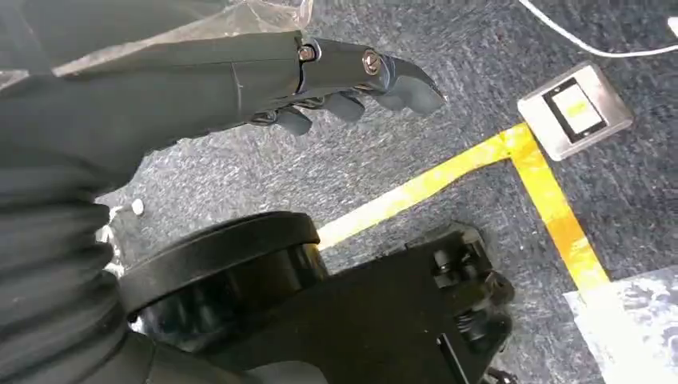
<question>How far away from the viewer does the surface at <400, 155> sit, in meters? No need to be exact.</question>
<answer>0.64</answer>
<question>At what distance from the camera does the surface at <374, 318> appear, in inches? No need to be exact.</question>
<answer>7</answer>
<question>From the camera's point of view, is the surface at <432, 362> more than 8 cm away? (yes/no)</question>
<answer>yes</answer>
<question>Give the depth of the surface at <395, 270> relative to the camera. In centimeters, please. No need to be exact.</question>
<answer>19</answer>
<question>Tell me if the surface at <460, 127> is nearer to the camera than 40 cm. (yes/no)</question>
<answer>no</answer>
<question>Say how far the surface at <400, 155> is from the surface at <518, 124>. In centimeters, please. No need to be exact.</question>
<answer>20</answer>
